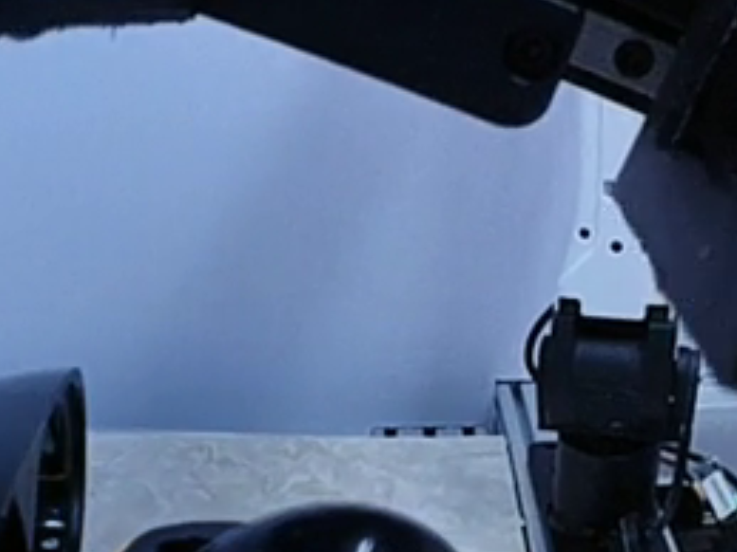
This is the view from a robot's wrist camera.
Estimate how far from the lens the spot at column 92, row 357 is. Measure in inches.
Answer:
About 31.4 inches
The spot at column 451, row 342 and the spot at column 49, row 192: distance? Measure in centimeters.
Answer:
About 33.7 centimeters
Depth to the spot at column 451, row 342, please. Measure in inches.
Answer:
About 31.2 inches
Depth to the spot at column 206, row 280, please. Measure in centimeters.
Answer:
About 77.7 centimeters
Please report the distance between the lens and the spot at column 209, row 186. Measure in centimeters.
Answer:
About 75.4 centimeters
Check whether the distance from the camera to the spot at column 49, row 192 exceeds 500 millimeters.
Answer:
Yes
